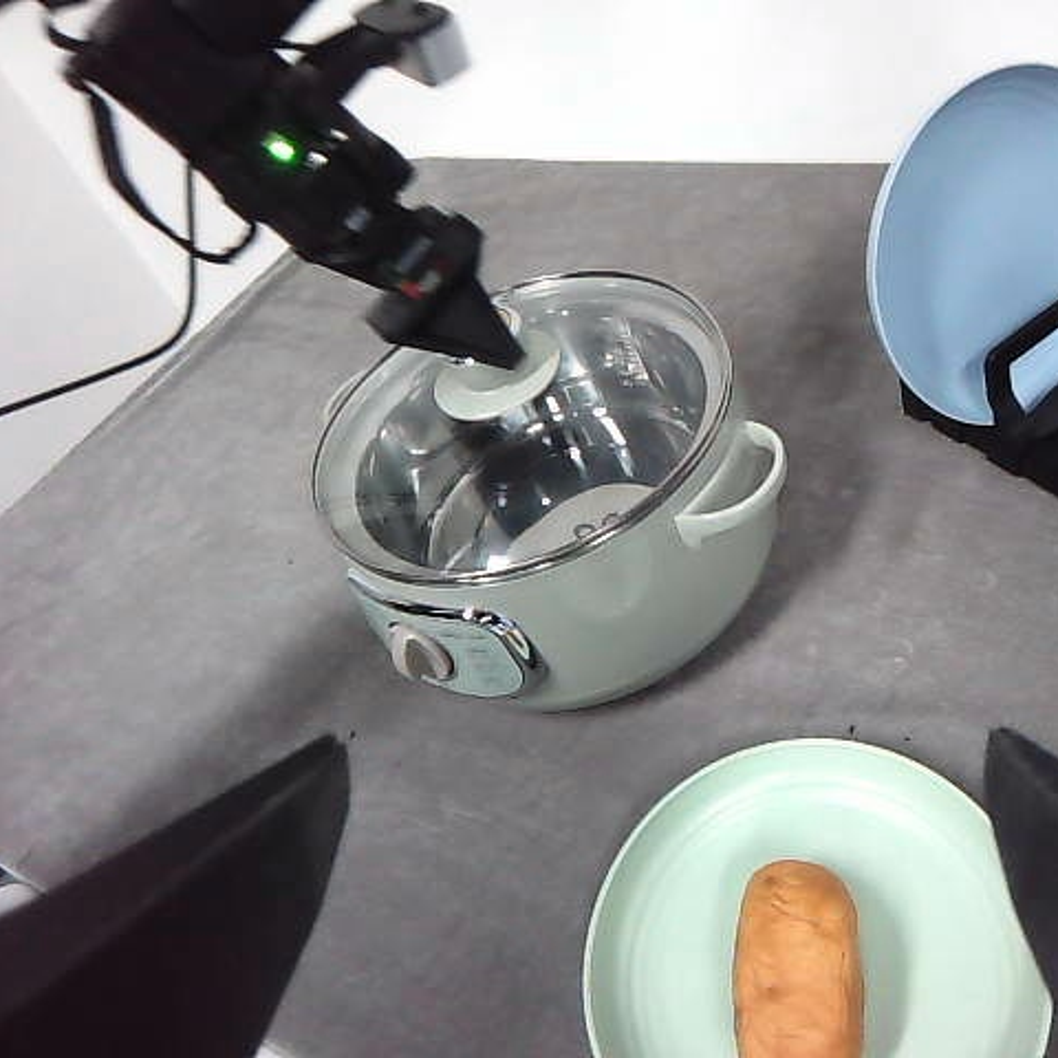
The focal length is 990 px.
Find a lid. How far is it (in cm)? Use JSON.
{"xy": [459, 472], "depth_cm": 62.8}
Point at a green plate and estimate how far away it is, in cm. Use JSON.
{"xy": [953, 986], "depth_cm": 42.3}
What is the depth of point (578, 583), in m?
0.478
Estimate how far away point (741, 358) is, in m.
0.744
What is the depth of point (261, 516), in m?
0.772
